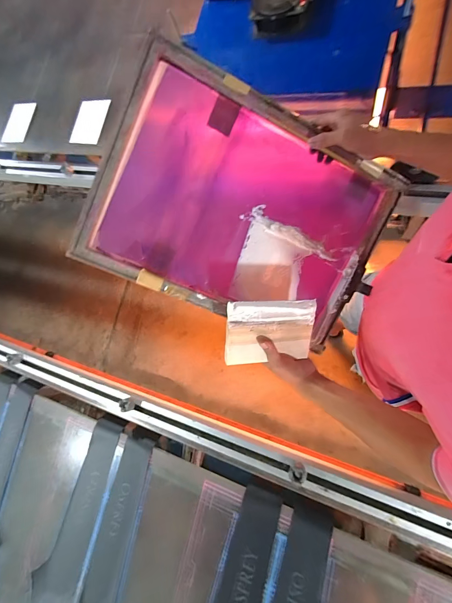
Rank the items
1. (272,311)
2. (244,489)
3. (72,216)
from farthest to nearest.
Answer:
(72,216), (244,489), (272,311)

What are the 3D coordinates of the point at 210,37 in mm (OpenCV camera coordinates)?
(-42, -725, 823)

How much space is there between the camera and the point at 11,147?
4.277ft

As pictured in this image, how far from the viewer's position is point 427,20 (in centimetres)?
80.7

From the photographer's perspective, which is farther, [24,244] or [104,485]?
[24,244]

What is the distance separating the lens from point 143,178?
1.811 ft

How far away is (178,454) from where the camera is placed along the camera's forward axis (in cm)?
81.8

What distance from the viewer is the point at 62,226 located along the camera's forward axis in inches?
79.67

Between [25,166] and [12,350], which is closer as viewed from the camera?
[12,350]

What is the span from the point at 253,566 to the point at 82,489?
0.530 m

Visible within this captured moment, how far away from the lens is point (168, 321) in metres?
1.677

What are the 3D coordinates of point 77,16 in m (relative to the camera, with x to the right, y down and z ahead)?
(-0.632, -1.208, 1.273)

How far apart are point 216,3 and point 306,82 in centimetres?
40.0

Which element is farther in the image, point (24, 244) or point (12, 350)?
point (24, 244)

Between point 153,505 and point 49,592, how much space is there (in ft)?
1.390

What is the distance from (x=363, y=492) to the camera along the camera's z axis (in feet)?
2.029

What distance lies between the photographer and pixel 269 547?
0.681 m

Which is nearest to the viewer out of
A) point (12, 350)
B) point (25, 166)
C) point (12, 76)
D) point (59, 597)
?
point (59, 597)

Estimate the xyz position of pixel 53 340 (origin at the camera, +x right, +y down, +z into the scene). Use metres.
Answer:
(-1.112, 0.254, 1.937)

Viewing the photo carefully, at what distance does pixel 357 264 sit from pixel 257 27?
637mm

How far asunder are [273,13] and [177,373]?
1447 mm

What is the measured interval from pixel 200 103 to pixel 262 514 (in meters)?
0.880

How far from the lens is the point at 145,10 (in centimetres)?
117.2
